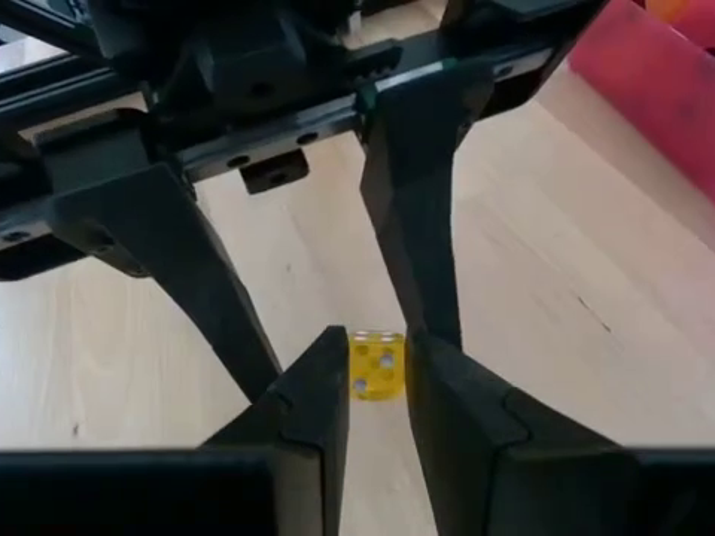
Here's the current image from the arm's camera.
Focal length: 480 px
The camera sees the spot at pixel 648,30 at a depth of 10.7 in.
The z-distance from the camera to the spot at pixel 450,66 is 4.5 in.
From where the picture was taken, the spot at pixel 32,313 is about 10.8 in away.
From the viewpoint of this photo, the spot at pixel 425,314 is 4.8 in away.
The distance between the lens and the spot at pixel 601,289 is 9.5 in.
